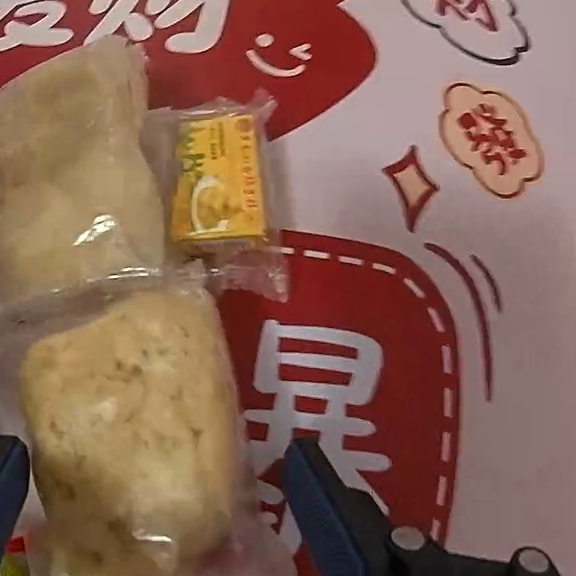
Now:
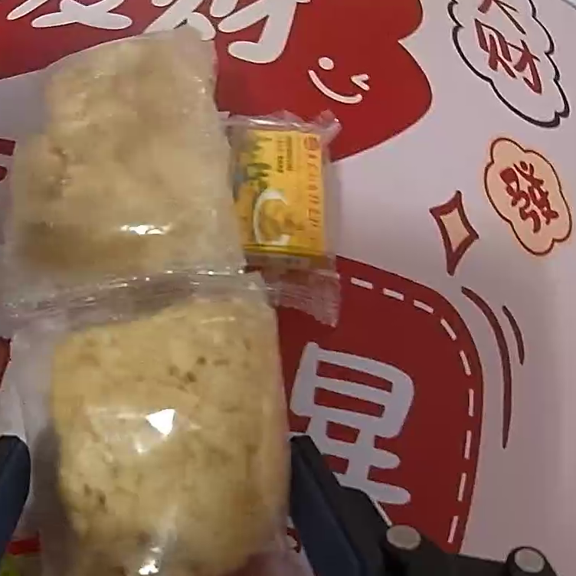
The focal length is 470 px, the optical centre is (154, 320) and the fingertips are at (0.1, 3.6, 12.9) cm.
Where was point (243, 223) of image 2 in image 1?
[182, 215]
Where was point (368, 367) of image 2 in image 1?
[331, 336]
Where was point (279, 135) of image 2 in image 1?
[212, 122]
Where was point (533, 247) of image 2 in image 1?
[500, 191]
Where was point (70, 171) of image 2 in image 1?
[6, 194]
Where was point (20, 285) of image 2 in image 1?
out of view
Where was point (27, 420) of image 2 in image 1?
[2, 426]
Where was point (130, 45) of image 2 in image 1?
[61, 62]
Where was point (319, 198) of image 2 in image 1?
[254, 178]
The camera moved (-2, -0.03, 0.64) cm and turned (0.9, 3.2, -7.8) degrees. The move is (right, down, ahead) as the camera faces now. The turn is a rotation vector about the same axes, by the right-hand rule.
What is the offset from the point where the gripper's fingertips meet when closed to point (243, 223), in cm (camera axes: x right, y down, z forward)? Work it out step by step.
In image 1: (182, 215)
Lens distortion: small
Without the rotation = (182, 215) rotated by (-0.9, -3.2, 7.8) degrees = (169, 226)
Disparity in x = 169 − 243 = -74 px
Pixels from centre = 169 − 154 = 15 px
Depth = (focal length × move right − pixels from centre × move ahead) ÷ disparity = (470 × (-2) − 15 × 0.64) ÷ (-74) = (-940 − 9.6) ÷ (-74) = -949.6 ÷ (-74) = 12.8 cm
Right of the camera = (x − centre x) × depth ÷ focal length = (243 − 154) × 12.8 ÷ 470 = 2.4 cm
Down from the camera = (y − centre y) × depth ÷ focal length = (223 − 320) × 12.8 ÷ 470 = -2.6 cm
From the fingertips = (right, down, depth) − fingertips = (2.4, -2.6, 12.8) − (0.1, 3.6, 12.9) = (2.3, -6.2, -0.1) cm
Between the fingers? no
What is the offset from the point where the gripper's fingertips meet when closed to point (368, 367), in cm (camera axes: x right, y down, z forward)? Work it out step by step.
In image 1: (331, 336)
Lens distortion: too large to triangulate
Depth by eye ≈ 12.9 cm
Right of the camera ≈ 6.4 cm
Down from the camera ≈ 1.4 cm
From the fingertips = (right, down, depth) − fingertips = (6.4, 1.4, 12.9) − (0.1, 3.6, 12.9) = (6.3, -2.2, 0.0) cm
Between the fingers? no
